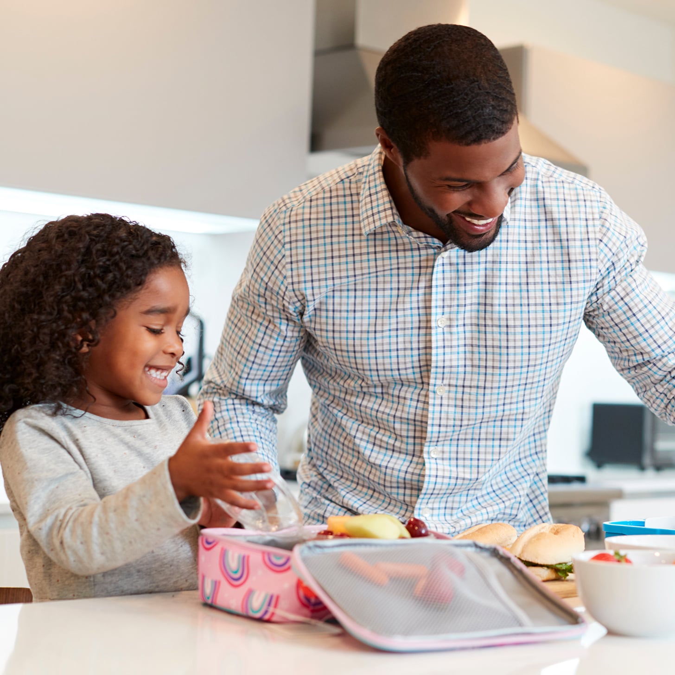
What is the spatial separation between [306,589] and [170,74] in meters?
1.77

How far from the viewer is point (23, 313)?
1107 mm

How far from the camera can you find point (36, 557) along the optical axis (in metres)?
1.04

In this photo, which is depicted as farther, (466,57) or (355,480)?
(355,480)

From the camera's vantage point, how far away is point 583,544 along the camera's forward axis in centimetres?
101

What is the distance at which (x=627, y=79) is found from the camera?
3.23 metres

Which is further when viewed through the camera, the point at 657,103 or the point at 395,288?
the point at 657,103

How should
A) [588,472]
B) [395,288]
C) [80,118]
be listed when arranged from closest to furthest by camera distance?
[395,288] → [80,118] → [588,472]

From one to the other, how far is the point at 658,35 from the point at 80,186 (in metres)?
2.99

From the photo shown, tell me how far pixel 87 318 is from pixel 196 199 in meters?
1.29

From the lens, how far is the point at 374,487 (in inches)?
54.2

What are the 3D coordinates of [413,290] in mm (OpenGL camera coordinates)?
(111, 68, -1330)

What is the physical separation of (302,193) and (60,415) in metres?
0.53

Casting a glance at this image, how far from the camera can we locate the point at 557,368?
1.38 m

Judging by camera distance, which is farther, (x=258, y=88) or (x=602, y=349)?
(x=602, y=349)

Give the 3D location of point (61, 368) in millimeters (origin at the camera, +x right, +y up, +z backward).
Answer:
(-320, -36, -1066)

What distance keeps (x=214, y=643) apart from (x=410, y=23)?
8.31 ft

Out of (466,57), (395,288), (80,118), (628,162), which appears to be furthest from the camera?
(628,162)

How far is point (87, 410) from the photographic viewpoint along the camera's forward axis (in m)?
1.11

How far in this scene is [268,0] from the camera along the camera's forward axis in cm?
245

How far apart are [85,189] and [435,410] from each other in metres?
1.18

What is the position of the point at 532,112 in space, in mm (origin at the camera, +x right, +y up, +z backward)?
(626, 721, -2943)

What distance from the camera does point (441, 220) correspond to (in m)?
1.18
